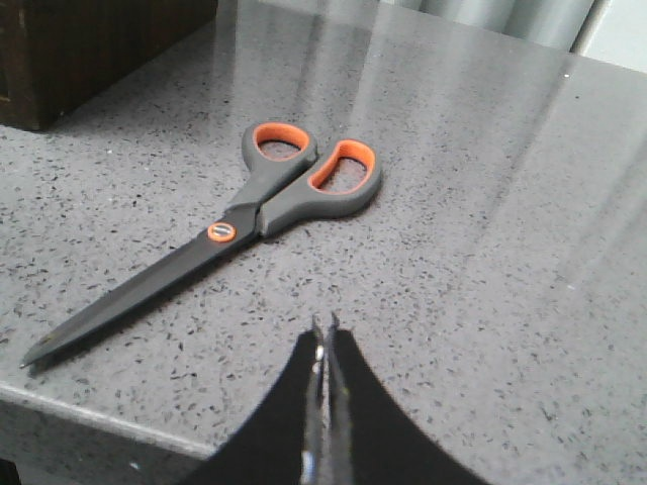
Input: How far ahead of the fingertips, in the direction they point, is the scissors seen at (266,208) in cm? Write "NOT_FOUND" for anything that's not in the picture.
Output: 12.5 centimetres
